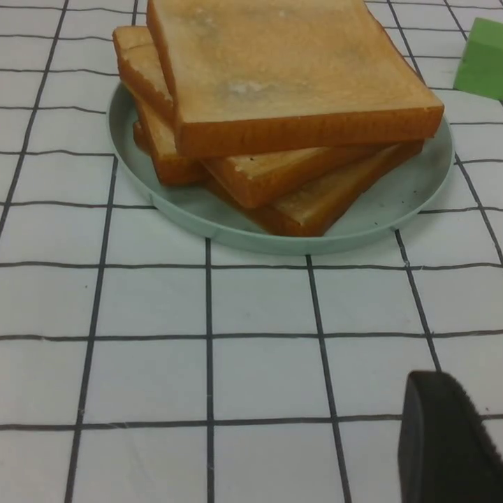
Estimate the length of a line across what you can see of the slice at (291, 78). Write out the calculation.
Real span ≈ 12.1 cm
Opposite edges: (165, 78), (418, 78)
Apparent span = 418 - 165 = 253 px
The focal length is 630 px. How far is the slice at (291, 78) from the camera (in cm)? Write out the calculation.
Distance from the camera = focal length * real span / apparent span = 630 * 12.1 / 253 = 30.1 cm
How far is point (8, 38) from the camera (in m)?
0.41
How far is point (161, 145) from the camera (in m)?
0.29
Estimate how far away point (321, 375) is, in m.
0.26
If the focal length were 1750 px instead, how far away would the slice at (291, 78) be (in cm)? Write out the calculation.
Distance from the camera = focal length * real span / apparent span = 1750 * 12.1 / 253 = 83.7 cm
